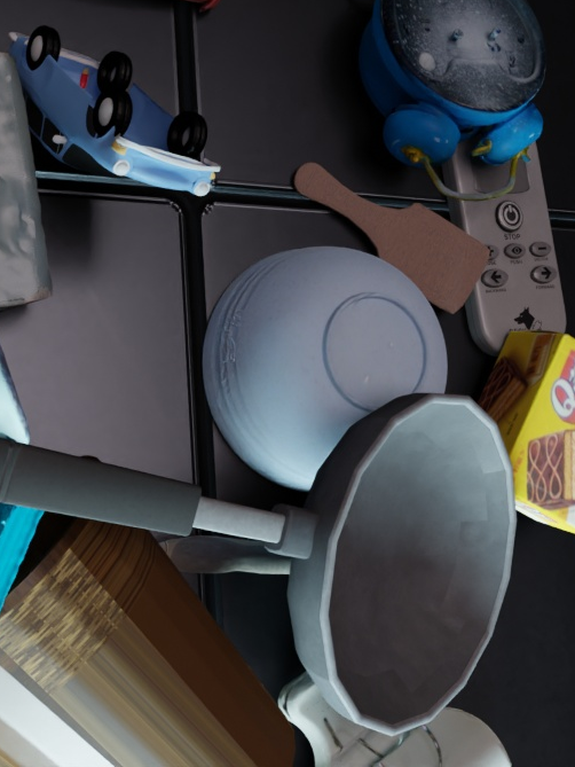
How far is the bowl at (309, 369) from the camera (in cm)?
60.4
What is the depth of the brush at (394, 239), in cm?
66.4
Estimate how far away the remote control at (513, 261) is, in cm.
70.7
